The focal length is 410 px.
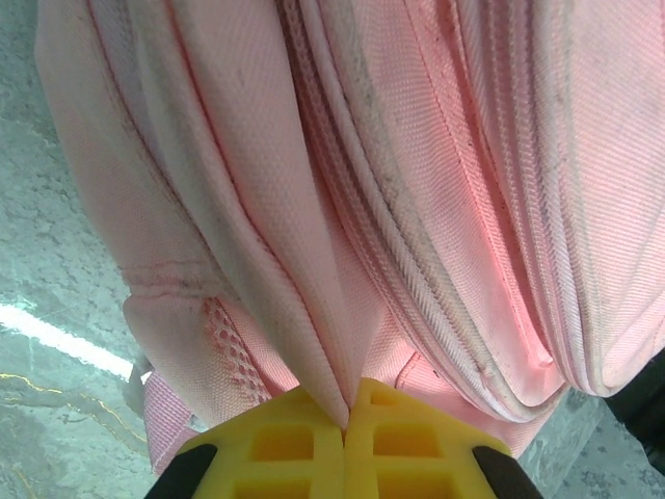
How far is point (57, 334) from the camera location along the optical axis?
149mm

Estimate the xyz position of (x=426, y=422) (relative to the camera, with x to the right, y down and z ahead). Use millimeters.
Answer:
(15, 30, 70)

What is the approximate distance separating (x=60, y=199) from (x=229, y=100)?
112mm

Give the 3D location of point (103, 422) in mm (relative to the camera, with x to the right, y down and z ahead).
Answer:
(-99, 73, 171)

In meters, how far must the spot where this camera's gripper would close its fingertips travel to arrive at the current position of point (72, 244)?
0.114

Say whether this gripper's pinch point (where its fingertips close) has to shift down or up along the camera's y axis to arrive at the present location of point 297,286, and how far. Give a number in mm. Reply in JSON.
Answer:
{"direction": "up", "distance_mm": 29}

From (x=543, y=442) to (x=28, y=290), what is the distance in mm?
616

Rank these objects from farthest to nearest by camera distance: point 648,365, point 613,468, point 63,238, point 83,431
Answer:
point 613,468 > point 648,365 > point 83,431 > point 63,238

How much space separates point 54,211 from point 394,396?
0.128m

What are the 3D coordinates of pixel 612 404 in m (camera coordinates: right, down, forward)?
(0.178, 0.100, 0.260)

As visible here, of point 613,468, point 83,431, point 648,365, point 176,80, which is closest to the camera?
point 176,80

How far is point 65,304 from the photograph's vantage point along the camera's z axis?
0.148 m

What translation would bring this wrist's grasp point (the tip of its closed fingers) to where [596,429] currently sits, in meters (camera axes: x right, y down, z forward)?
(0.484, 0.301, 0.661)

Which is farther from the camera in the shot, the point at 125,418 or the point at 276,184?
the point at 125,418

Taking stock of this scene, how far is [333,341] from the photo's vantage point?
0.069 m

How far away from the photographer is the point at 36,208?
0.134m

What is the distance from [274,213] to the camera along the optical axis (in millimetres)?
62

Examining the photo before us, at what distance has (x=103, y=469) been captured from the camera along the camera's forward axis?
17.7cm

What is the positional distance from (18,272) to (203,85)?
124mm

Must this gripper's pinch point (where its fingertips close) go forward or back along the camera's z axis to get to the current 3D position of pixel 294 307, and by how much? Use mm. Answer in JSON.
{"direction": "back", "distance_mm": 28}

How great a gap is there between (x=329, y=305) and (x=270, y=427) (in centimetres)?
2.4

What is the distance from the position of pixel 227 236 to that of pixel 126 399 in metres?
0.149

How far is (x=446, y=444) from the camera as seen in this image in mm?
64

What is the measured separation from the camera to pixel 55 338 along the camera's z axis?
149 mm

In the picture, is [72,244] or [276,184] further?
[72,244]

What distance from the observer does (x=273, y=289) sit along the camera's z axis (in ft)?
0.208
